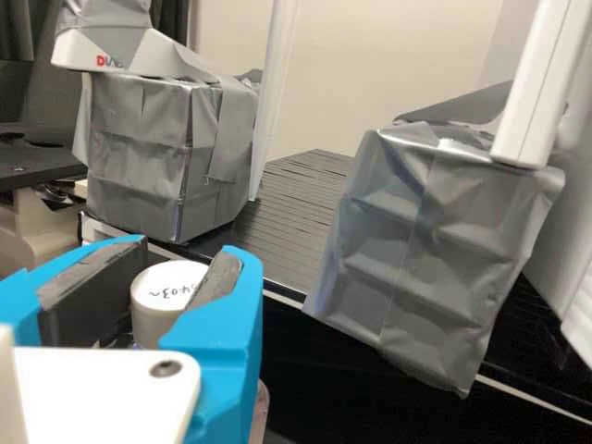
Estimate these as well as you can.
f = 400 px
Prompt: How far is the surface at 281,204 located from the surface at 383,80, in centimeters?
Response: It comes to 65.4 centimeters.

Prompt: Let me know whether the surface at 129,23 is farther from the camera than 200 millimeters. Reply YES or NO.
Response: YES.

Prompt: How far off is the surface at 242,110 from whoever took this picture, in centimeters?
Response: Maybe 31.7 centimeters.

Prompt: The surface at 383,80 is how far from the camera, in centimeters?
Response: Somewhere near 95.3 centimeters.

